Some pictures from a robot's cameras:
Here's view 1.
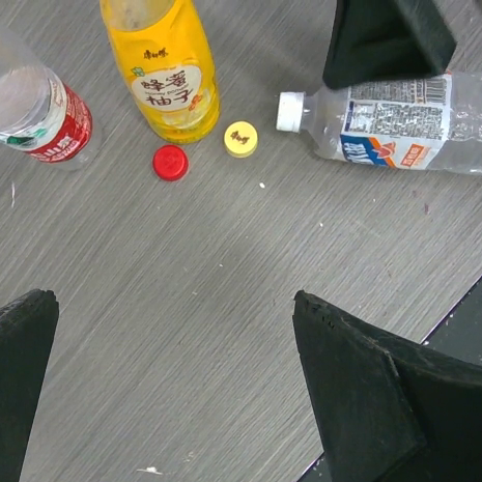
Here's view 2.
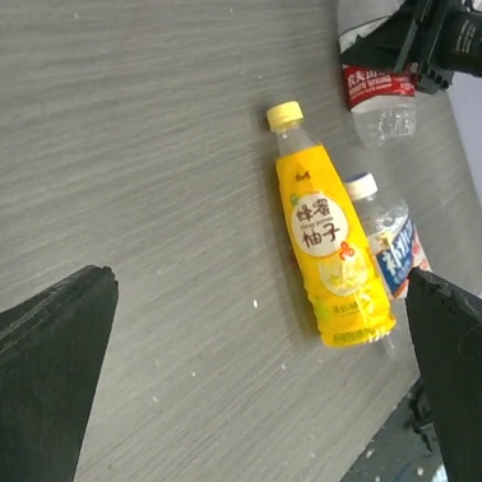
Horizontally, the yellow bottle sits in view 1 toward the left.
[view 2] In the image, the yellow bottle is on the right.
